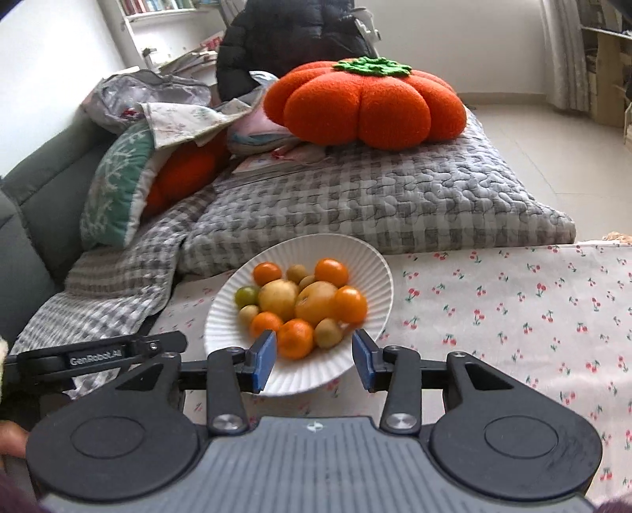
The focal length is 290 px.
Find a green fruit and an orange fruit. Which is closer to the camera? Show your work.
Green fruit: at (247, 296), depth ≈ 33.0 cm
Orange fruit: at (295, 337), depth ≈ 26.7 cm
Compare the depths: 26.7 < 33.0
Closer: orange fruit
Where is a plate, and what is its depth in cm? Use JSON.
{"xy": [369, 273], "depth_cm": 30.5}
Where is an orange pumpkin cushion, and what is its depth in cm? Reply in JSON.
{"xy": [385, 104], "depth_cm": 36.0}
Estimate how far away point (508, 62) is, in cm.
136.1
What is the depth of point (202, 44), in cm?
157.2
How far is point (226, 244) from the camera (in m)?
0.428
